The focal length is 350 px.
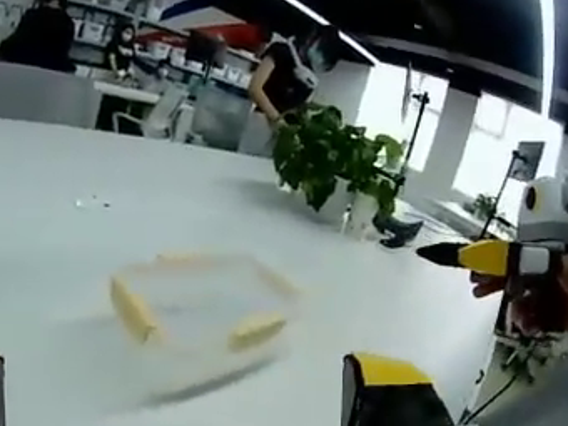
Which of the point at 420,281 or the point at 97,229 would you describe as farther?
the point at 420,281

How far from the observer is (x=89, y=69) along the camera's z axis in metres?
4.423

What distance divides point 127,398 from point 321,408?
0.595 feet

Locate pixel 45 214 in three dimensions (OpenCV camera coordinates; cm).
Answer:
(-33.6, 0.6, 42.3)

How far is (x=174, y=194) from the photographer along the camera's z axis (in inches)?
28.14

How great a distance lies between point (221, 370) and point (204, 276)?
4.03 inches

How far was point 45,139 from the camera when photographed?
0.742m

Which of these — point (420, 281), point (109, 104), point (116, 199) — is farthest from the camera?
point (109, 104)

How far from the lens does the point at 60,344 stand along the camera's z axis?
0.796ft

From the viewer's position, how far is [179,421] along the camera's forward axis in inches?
9.14

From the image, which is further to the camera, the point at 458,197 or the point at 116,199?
the point at 458,197

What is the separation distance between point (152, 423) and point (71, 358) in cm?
8.9

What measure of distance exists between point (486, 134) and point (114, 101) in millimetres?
5559

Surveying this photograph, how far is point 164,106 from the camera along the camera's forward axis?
3.004 meters

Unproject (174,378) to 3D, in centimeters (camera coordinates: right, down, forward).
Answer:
(-8.7, 14.5, 27.3)

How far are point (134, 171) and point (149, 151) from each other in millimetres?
252

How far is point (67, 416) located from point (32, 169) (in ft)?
1.766

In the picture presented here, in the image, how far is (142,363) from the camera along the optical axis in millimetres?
273

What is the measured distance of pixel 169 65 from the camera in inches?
199.61

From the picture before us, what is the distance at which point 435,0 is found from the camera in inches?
131.40

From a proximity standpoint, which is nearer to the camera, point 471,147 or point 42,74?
point 42,74

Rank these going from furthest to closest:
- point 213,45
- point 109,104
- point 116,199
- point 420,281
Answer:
1. point 213,45
2. point 109,104
3. point 420,281
4. point 116,199

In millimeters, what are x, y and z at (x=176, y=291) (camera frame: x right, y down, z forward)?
(-124, 94, 397)
